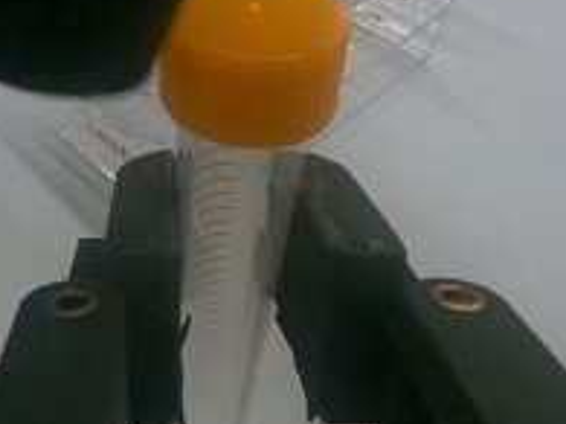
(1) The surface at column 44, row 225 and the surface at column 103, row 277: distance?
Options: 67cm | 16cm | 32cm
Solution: 16cm
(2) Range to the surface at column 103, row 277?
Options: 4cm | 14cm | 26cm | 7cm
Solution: 7cm
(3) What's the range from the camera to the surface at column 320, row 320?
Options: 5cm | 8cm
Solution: 8cm
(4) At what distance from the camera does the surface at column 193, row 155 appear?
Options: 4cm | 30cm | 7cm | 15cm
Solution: 7cm
